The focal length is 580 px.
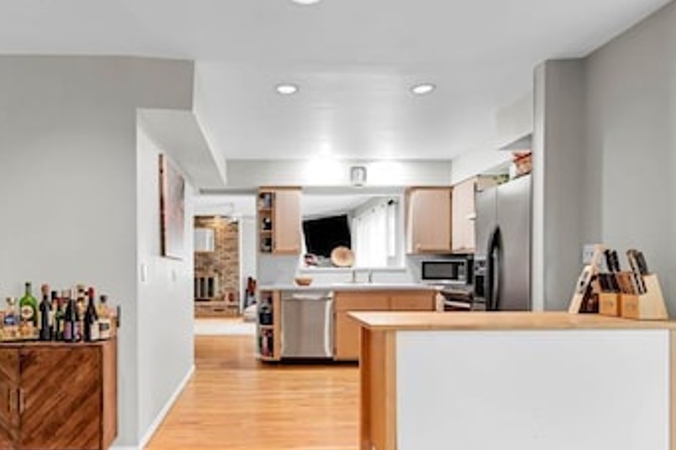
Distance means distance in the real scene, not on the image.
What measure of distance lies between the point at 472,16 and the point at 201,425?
3.00 metres

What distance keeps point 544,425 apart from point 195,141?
9.44 ft

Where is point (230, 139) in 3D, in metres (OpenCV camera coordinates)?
(-1.04, -0.80, 5.55)

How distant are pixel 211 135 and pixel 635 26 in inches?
113

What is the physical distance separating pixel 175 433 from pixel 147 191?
1.60 m

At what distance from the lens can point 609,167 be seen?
3.38 metres

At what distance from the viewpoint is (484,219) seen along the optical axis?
449cm

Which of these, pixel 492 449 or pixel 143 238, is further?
pixel 143 238

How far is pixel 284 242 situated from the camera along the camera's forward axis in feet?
22.0

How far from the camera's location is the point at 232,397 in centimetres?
478

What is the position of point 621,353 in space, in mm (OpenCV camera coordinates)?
(1205, 565, 2612)

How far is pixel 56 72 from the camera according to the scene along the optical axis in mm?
3241

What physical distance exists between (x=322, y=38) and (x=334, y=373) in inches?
148

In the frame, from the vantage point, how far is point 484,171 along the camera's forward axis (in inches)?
238

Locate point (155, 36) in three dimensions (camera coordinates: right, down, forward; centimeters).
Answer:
(-96, -97, 305)

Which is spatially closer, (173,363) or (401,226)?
(173,363)

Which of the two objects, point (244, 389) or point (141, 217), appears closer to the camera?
point (141, 217)

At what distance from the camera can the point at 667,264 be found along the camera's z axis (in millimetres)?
2897

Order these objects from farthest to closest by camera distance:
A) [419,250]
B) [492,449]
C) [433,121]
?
1. [419,250]
2. [433,121]
3. [492,449]

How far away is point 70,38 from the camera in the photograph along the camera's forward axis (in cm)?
303

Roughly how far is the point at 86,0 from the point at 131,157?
0.89 metres

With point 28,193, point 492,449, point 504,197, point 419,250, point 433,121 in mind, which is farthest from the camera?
point 419,250

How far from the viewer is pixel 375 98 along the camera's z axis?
4331mm
